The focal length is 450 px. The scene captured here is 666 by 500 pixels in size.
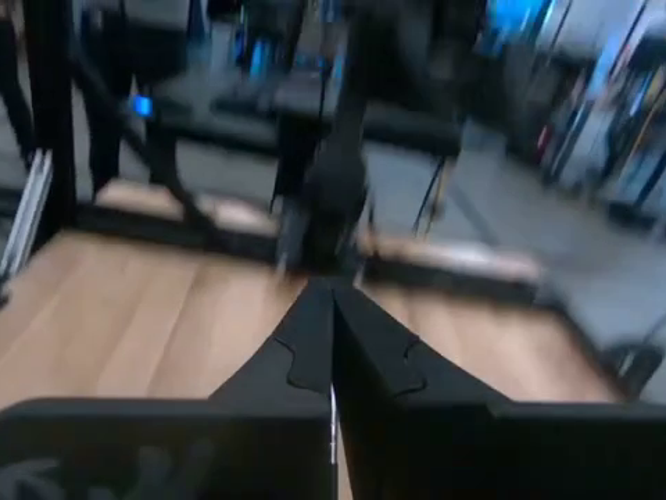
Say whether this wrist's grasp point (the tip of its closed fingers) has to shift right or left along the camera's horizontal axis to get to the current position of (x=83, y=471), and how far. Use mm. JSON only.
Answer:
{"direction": "left", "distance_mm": 21}

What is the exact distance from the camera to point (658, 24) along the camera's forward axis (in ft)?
12.929

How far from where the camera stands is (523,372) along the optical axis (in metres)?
0.555

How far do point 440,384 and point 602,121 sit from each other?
4974 mm

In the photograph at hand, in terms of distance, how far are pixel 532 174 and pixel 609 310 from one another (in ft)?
8.277

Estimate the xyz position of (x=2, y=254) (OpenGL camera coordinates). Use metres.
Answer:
(-0.393, -0.006, -0.497)

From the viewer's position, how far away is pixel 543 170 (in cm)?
462.3

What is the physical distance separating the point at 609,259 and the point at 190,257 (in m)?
3.342

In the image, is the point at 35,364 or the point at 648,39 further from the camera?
the point at 648,39

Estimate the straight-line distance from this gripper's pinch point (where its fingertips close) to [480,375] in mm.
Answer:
472

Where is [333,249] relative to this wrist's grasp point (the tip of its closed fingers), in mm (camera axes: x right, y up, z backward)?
(-1, 20, -511)

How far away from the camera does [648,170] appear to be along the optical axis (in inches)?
160.92

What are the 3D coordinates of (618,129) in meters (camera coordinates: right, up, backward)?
(2.456, 1.039, -4.087)

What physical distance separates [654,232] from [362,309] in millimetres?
4559

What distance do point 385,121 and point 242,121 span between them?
315mm

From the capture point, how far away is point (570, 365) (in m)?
0.593

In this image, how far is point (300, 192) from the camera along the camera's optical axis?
23.56 inches

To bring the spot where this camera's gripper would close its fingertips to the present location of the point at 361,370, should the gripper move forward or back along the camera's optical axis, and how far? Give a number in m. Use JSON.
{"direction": "back", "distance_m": 0.037}

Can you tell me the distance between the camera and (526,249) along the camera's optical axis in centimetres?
303.4

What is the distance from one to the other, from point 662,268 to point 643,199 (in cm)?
102.7

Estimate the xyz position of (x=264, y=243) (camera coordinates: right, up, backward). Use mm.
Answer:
(-99, 9, -637)

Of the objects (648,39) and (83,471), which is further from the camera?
(648,39)

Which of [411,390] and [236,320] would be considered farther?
[236,320]

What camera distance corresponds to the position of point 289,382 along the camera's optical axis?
61 millimetres

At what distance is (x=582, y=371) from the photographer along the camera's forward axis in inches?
23.10

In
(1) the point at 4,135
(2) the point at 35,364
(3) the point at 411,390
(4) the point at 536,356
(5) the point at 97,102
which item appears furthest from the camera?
(1) the point at 4,135

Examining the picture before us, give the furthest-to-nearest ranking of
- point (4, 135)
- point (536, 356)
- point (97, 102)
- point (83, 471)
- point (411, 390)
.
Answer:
point (4, 135) > point (536, 356) > point (97, 102) > point (411, 390) > point (83, 471)
